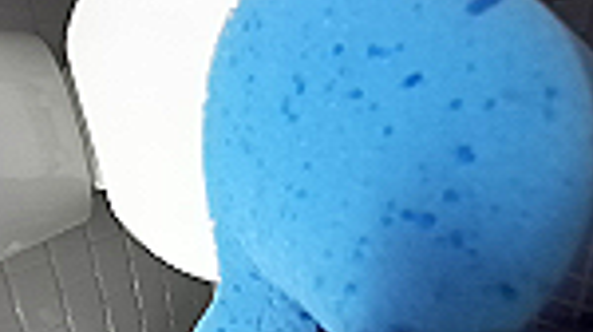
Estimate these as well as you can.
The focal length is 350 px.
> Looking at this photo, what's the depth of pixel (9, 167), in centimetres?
52.0
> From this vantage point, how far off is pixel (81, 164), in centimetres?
59.6
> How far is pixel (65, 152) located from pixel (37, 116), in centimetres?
6.8
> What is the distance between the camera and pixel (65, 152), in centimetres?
57.6
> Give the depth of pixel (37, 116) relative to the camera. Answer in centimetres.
54.3
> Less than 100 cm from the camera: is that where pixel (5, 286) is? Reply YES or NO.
YES
